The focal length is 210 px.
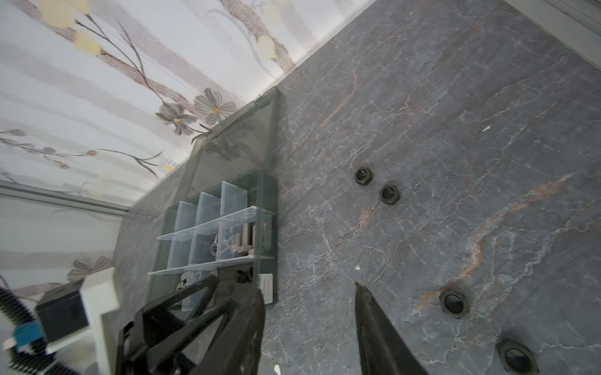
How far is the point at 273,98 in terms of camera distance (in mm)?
460

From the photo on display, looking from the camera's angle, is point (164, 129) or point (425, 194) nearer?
point (425, 194)

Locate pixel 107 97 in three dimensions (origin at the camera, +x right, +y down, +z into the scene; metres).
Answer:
(-0.459, -0.177, 0.484)

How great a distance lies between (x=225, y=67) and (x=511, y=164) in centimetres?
52.4

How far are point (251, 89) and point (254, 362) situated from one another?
546mm

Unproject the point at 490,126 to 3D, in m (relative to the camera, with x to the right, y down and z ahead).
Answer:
(0.193, -0.053, 0.226)

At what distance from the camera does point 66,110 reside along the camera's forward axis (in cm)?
49.1

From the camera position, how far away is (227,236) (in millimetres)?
341

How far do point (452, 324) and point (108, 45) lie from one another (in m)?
0.671

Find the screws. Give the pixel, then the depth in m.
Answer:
(248,238), 0.354 m

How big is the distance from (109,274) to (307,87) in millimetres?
379

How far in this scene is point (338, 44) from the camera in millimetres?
404

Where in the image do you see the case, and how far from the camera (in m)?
(269, 200), 0.343 m

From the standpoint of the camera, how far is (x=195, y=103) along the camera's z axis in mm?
537

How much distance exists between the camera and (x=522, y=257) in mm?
182

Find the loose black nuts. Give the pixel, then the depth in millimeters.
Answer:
(388,194), 258 millimeters

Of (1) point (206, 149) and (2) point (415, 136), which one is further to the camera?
(1) point (206, 149)

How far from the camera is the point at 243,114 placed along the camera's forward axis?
503mm

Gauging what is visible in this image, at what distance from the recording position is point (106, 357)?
0.177m

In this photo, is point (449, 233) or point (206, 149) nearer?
point (449, 233)
